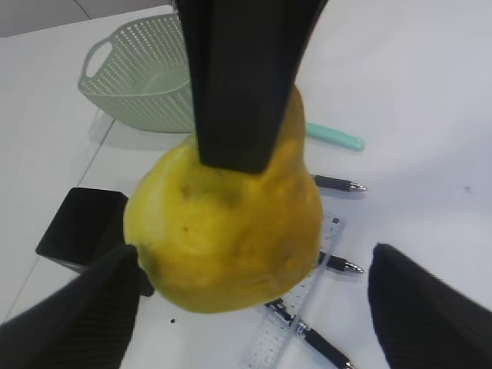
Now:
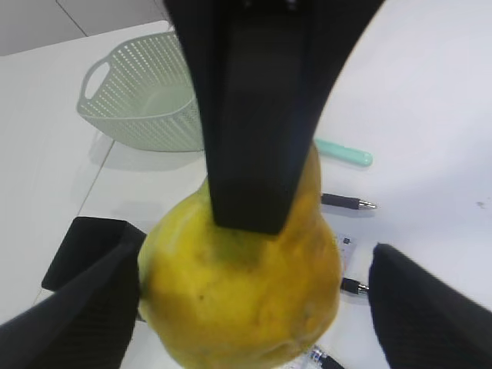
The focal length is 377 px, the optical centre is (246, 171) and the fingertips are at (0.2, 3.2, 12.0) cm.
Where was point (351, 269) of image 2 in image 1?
[339, 247]
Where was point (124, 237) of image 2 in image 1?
[119, 208]
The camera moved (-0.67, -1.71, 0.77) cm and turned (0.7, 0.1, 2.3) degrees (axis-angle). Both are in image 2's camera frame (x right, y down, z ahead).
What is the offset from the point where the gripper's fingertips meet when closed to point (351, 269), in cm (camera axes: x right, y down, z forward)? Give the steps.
Same point in image 1: (339, 247)
Lens distortion: small
Without the rotation = (339, 247) rotated by (-0.7, -0.1, -2.3) degrees = (342, 248)
Shift in y = 248 - 269 = -21 px
Pixels from centre = 248 - 171 = 77 px
Depth = (focal length * move down - pixels from centre * move ahead) / shift = (377 * (-1.71) - 77 * 0.77) / (-21) = (-644.67 - 59.29) / (-21) = -703.96 / (-21) = 33.5 cm
Right of the camera = (x - centre x) * depth / focal length = (351 - 246) * 33.5 / 377 = 9.3 cm
Down from the camera = (y - centre y) * depth / focal length = (269 - 171) * 33.5 / 377 = 8.7 cm
Offset = (right, down, depth) - fingertips = (9.3, 8.7, 33.5) - (0.2, 3.2, 12.0) = (9.1, 5.5, 21.5) cm
Between the fingers? no
